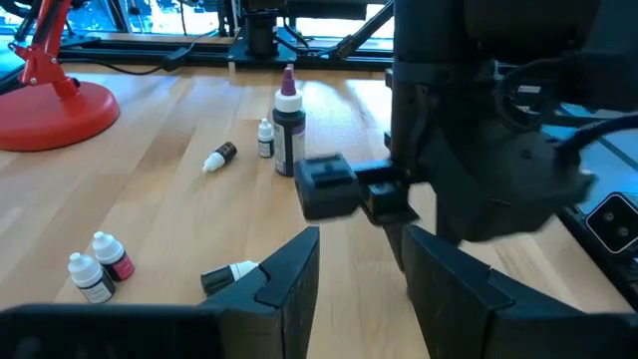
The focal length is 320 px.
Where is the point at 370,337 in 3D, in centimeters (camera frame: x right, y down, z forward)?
(3.6, 11.4, 23.7)

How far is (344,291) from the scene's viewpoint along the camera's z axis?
0.868ft

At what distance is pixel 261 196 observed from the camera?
34.6 cm

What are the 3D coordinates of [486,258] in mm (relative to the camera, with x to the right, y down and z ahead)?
(154, 70, 299)

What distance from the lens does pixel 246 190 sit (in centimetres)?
35.2

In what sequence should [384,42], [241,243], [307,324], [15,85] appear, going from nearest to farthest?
[307,324]
[241,243]
[15,85]
[384,42]

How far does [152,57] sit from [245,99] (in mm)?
226

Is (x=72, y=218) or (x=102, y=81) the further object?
(x=102, y=81)

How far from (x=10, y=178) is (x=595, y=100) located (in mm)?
494

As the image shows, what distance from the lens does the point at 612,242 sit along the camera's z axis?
294 mm

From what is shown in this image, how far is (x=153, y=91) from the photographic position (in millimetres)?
517

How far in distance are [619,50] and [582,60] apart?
0.011m

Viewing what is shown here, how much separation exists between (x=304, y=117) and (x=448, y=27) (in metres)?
0.198

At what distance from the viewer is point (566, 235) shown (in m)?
0.328

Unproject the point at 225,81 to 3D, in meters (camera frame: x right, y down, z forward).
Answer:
(-0.168, -0.178, 0.561)

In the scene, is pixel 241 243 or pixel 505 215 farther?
pixel 241 243

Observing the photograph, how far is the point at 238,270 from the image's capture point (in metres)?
0.257

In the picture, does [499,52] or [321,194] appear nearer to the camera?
[499,52]

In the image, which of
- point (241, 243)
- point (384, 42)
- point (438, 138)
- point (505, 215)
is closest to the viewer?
point (505, 215)

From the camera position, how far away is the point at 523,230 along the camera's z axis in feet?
0.461

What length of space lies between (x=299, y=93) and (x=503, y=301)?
29.5 centimetres

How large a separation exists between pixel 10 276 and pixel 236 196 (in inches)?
7.54

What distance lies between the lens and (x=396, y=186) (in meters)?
0.195
